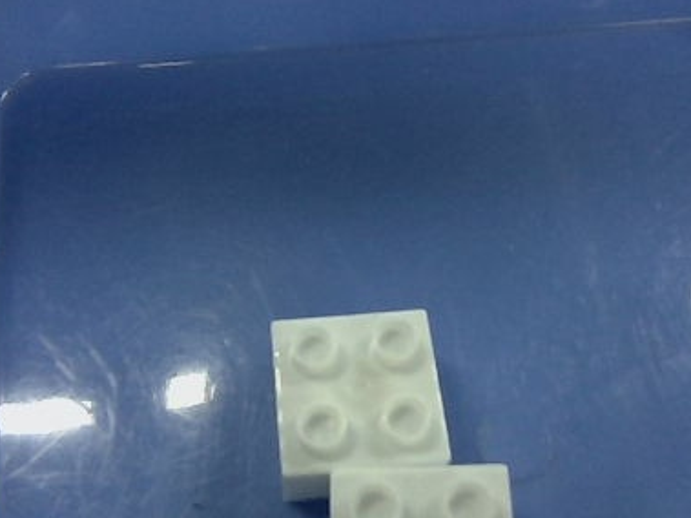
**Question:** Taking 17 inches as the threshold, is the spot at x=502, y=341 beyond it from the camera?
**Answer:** no

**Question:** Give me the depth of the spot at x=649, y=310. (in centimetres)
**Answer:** 19.8 centimetres

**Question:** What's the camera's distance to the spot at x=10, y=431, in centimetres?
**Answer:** 17.8 centimetres

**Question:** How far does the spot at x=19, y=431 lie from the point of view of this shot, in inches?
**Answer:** 7.0 inches

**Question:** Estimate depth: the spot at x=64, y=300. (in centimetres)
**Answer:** 19.4 centimetres

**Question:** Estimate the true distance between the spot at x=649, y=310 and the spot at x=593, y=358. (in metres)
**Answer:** 0.020 metres

